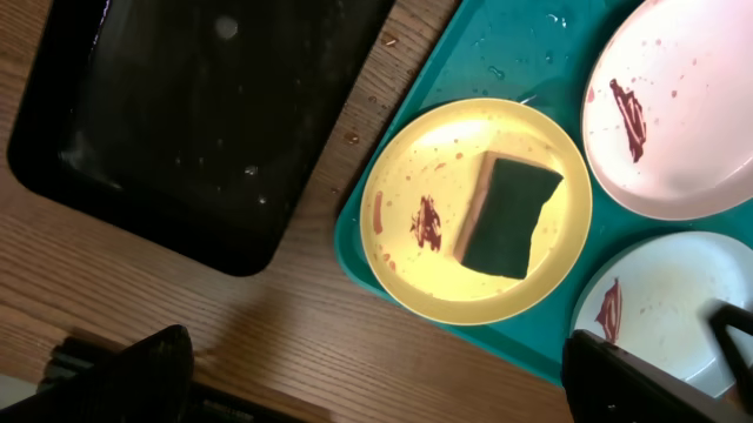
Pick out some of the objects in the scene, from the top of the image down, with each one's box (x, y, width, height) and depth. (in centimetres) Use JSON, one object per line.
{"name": "teal tray", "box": [335, 0, 418, 384], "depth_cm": 29.4}
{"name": "pink plate", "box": [582, 0, 171, 220], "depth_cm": 30.7}
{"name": "black tray", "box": [8, 0, 386, 276], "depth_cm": 29.1}
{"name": "yellow plate", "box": [360, 99, 232, 225], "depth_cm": 30.7}
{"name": "green sponge", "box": [454, 153, 108, 127], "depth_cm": 29.7}
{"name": "white plate", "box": [573, 231, 180, 166], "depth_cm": 35.1}

